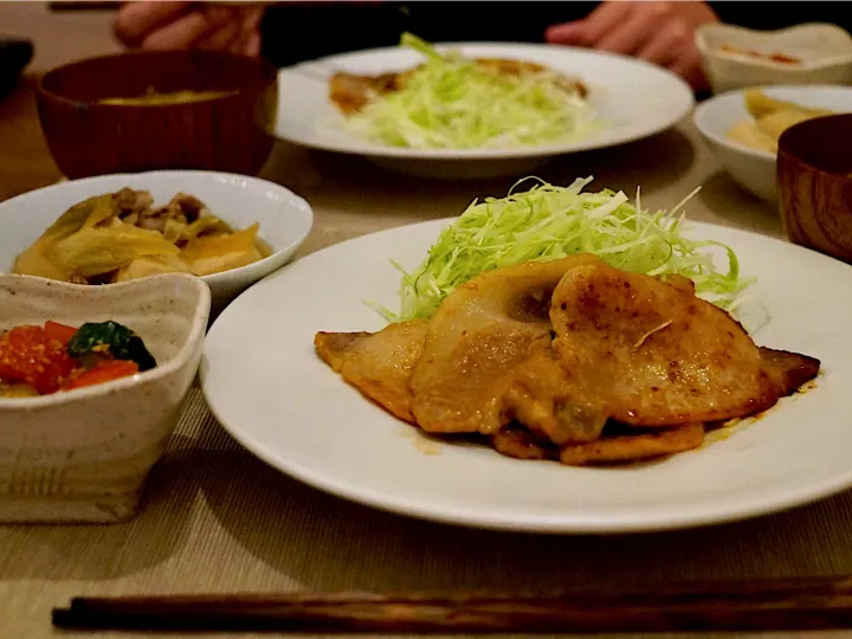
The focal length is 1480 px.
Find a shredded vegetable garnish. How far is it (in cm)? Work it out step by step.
Position in the image: (561, 238)
Opposite edges: (398, 266), (724, 245)
Size in pixels = sqrt((724 - 398)**2 + (266 - 245)**2) = 327 px
Real size ~ 13.6 cm
Distance = focal length * real size / size in pixels = 1480 * 13.6 / 327 = 61.6 cm
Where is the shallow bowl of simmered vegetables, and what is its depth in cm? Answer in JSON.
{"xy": [143, 230], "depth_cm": 64.2}
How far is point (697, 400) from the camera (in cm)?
52.5
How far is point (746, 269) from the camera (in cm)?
62.8
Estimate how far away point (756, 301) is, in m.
0.608
